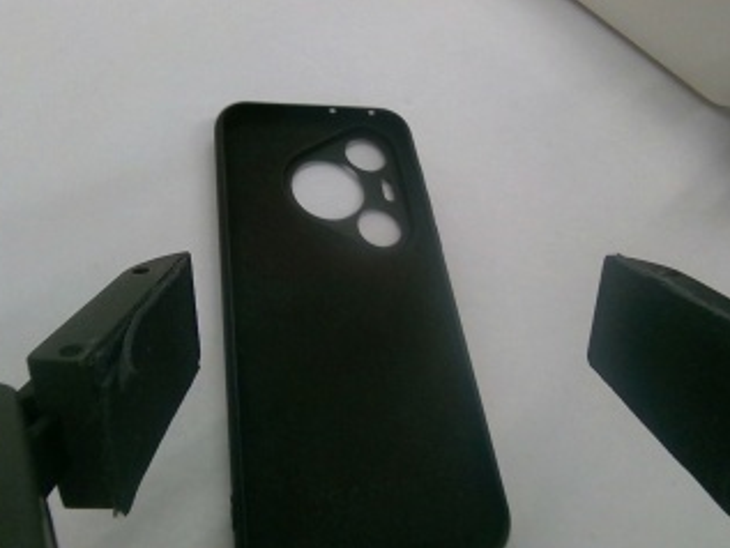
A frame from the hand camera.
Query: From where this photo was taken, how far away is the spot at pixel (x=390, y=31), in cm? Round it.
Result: about 26 cm
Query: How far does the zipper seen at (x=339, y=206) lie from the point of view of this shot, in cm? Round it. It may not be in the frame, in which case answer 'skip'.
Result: skip
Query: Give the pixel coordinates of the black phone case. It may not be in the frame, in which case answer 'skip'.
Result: (x=351, y=344)
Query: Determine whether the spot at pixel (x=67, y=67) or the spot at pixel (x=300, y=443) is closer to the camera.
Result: the spot at pixel (x=300, y=443)
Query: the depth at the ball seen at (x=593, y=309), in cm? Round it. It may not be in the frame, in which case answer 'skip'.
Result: skip
